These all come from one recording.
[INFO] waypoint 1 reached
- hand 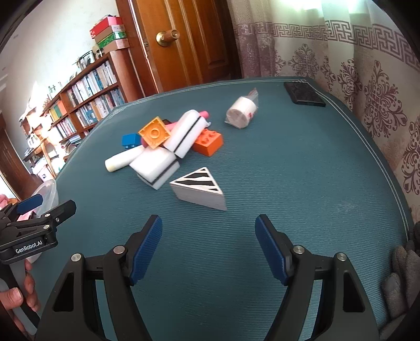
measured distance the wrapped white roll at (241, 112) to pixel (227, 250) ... 18.0cm
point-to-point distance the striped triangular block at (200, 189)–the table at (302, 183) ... 10.9cm
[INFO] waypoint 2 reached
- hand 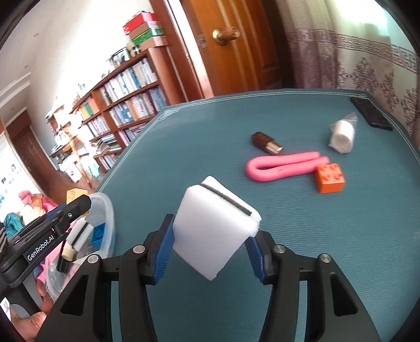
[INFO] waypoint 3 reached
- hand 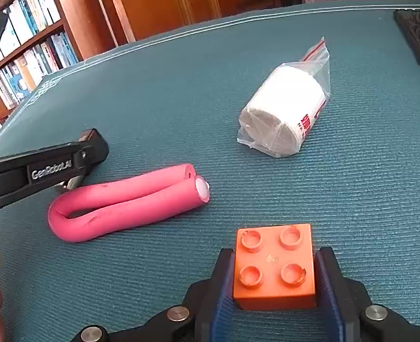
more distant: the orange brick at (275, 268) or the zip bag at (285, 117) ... The zip bag
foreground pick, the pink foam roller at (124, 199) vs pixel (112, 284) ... Pixel (112, 284)
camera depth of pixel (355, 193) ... 13.4cm
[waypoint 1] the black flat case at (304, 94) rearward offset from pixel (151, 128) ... 9.3cm
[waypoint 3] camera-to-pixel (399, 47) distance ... 22.1cm
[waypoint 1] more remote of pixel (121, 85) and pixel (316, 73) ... Pixel (121, 85)
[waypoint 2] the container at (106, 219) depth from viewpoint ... 19.8cm
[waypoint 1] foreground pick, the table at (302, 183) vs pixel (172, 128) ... The table at (302, 183)
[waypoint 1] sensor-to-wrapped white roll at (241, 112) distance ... 21.6cm
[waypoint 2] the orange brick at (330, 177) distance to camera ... 15.6cm
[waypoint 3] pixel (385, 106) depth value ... 17.1cm
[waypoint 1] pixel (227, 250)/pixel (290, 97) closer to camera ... Pixel (227, 250)
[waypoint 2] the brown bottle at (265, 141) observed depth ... 24.1cm
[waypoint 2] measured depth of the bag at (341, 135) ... 17.8cm
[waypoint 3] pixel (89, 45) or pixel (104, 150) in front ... Pixel (104, 150)
